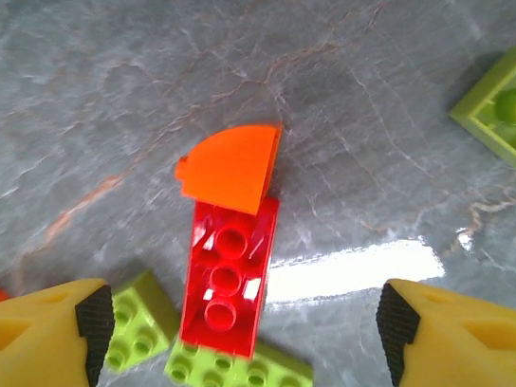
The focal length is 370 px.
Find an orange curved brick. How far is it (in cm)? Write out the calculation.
Location: (226, 171)
Endpoints: (215, 205), (234, 127)
Size in pixels = √((234 − 215)² + (205 − 127)²) = 80 px
True size ≈ 2.9 cm
Depth = focal length × true size ÷ size in pixels = 370 × 2.9 ÷ 80 = 13.4 cm
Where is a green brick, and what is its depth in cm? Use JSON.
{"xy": [500, 111], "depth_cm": 12.3}
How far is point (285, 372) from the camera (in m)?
0.162
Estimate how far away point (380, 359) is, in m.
0.163
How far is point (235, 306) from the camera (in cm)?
14.8
